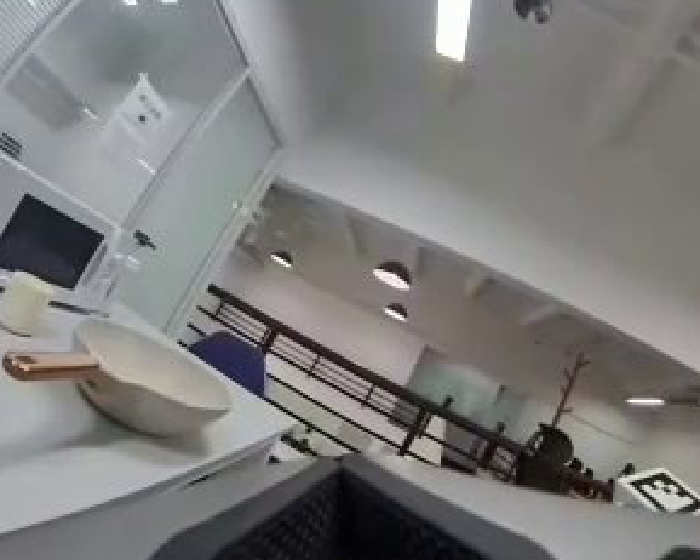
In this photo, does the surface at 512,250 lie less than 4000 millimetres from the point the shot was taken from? yes
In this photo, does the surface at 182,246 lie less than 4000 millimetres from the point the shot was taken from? yes
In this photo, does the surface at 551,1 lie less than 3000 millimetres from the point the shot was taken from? yes
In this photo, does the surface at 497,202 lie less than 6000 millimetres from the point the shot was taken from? yes
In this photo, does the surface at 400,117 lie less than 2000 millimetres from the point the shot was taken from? no
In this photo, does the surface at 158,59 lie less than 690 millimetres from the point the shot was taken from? no
